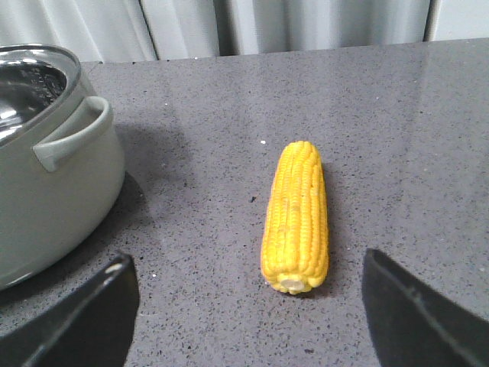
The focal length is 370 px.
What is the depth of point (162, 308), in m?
0.299
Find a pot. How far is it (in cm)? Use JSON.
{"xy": [62, 154], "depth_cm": 28.1}
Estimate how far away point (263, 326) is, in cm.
27.8
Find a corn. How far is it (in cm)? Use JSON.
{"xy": [294, 245], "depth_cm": 27.2}
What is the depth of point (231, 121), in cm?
49.4
